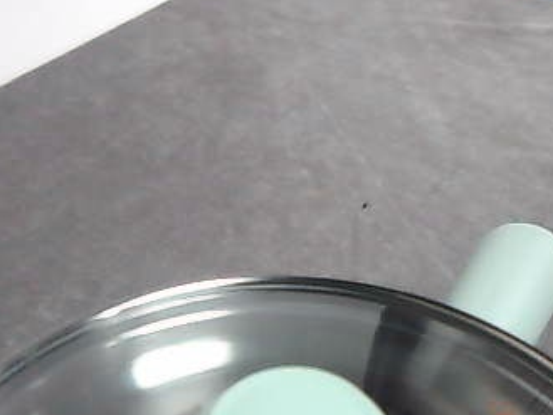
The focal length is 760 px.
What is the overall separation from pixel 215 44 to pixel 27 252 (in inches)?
10.78

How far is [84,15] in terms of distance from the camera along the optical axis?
61.5cm

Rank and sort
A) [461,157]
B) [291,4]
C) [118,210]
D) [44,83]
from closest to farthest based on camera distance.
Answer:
[118,210]
[461,157]
[44,83]
[291,4]

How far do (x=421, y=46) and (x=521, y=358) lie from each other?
1.638 feet

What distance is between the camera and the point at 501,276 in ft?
0.759

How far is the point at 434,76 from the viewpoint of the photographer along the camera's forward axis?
589 mm

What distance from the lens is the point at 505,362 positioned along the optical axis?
16.2cm

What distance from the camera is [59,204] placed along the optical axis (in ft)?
1.487

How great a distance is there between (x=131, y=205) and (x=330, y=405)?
364 millimetres

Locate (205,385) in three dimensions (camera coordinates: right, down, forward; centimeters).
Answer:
(-1.6, 4.0, 16.9)

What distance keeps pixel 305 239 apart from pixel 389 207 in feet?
0.198

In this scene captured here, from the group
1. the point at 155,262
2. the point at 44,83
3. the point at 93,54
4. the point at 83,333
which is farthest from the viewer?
the point at 93,54

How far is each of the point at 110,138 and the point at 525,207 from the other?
269mm

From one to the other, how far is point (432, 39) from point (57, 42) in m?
0.299

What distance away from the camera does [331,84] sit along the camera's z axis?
575mm

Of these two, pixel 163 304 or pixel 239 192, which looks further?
pixel 239 192

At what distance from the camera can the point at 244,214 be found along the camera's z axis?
17.68 inches

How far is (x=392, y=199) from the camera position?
463 millimetres

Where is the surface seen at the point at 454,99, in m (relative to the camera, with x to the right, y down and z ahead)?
(0.130, -0.078, 0.561)

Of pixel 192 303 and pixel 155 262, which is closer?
pixel 192 303

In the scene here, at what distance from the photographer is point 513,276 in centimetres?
23.1

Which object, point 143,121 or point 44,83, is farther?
point 44,83

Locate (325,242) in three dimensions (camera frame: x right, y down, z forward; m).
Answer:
(0.028, 0.020, 0.430)
